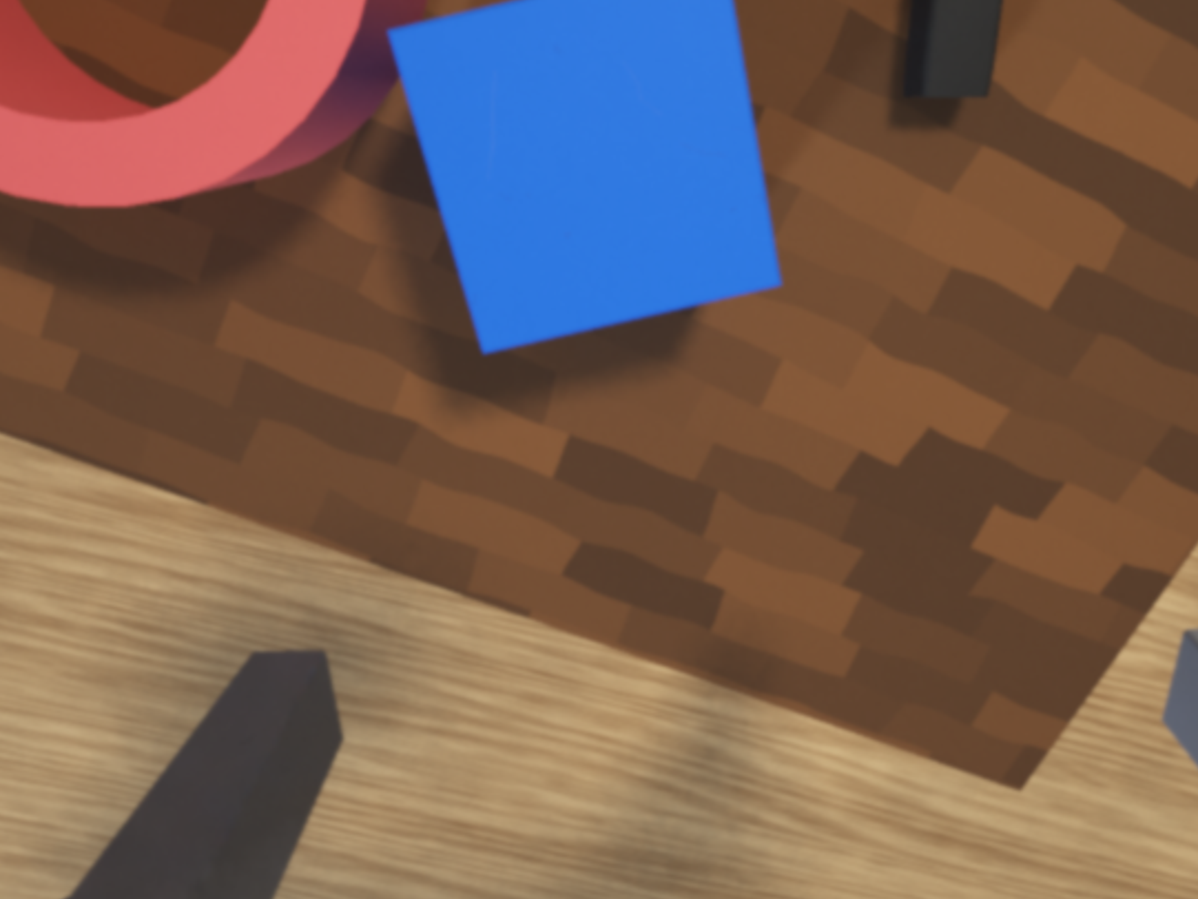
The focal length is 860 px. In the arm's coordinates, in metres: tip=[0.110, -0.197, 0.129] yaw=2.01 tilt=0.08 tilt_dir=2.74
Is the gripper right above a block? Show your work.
Block: pixel (594, 151)
Where the gripper would land: (665, 363)
Error right in the picture ≈ -0.015 m
Error up in the picture ≈ 0.055 m
Picture right, in the arm's axes = (cos(yaw), sin(yaw)) = (cos(2.01), sin(2.01)) = (-0.425, 0.905)
Picture up, in the arm's axes = (-sin(yaw), cos(yaw)) = (-0.905, -0.425)
Move = error right * picture right + error up * picture up = -0.015 * (-0.425, 0.905) + 0.055 * (-0.905, -0.425) = (-0.043, -0.037) m
Goal = tip + move = (0.110, -0.197) + (-0.043, -0.037) = (0.067, -0.234) m
Length of the move = sqrt((-0.043)^2 + (-0.037)^2) = 0.057 m
Lined up (within 0.02 m)? 0.057 >= 0.02, so no
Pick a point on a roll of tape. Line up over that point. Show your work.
Roll of tape: pixel (233, 120)
Where the gripper would land: (665, 363)
Error right in the picture ≈ -0.076 m
Error up in the picture ≈ 0.061 m
Picture right, in the arm's axes = (cos(yaw), sin(yaw)) = (cos(2.01), sin(2.01)) = (-0.425, 0.905)
Picture up, in the arm's axes = (-sin(yaw), cos(yaw)) = (-0.905, -0.425)
Move = error right * picture right + error up * picture up = -0.076 * (-0.425, 0.905) + 0.061 * (-0.905, -0.425) = (-0.023, -0.095) m
Goal = tip + move = (0.110, -0.197) + (-0.023, -0.095) = (0.087, -0.292) m
Length of the move = sqrt((-0.023)^2 + (-0.095)^2) = 0.098 m
Lined up before the move (within 0.02 m)? 0.098 >= 0.02, so no
